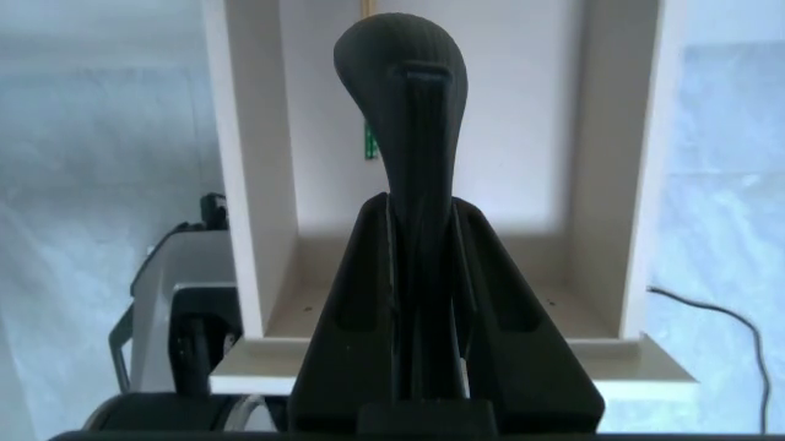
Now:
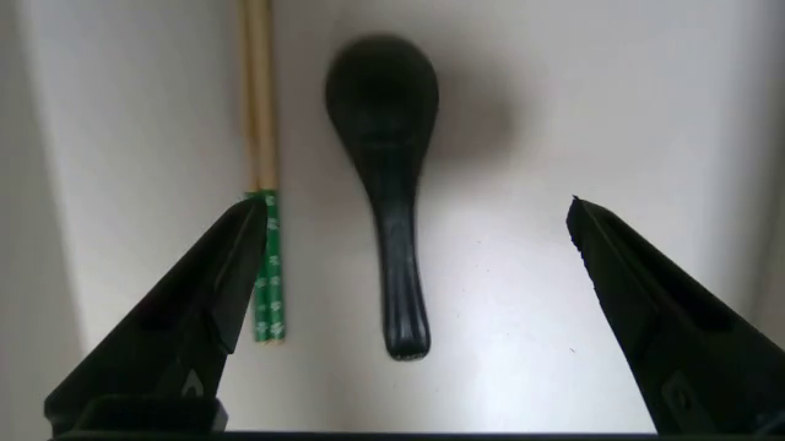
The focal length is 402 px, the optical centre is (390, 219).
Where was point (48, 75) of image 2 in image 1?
[289, 45]
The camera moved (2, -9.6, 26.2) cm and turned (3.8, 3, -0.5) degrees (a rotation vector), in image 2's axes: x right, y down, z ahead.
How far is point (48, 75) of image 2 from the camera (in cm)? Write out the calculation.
Match in image 1: (289, 45)
Lens distortion: small
Without the rotation = (289, 45) rotated by (-3.8, -3, 0.5) degrees = (271, 73)
Disparity in x = 271 - 48 = 223 px
Pixels from centre = 271 - 390 = -119 px
Depth = (focal length * move right - pixels from centre * move ahead) / disparity = (402 * 2 - (-119) * 26.2) / 223 = (804 - (-3117.8)) / 223 = 3921.8 / 223 = 17.6 cm
